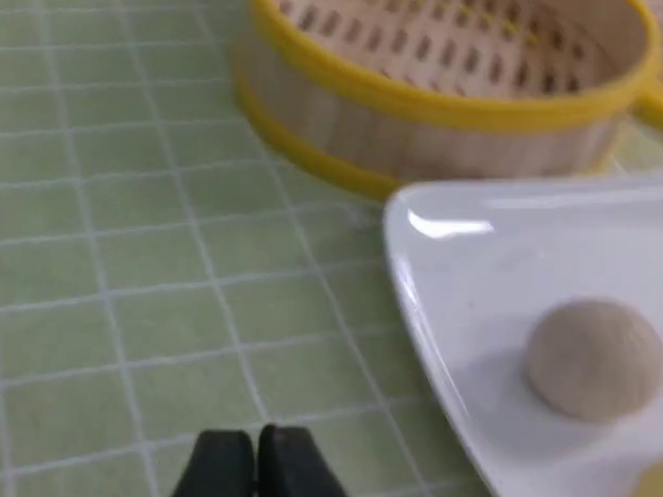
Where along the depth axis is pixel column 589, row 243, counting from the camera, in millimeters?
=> 489 millimeters
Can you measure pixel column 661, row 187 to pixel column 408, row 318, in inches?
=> 7.6 inches
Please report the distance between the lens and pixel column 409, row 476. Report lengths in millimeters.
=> 366 millimeters
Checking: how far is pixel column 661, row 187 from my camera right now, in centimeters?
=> 52.0 centimeters
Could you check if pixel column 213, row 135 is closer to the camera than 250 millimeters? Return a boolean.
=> False
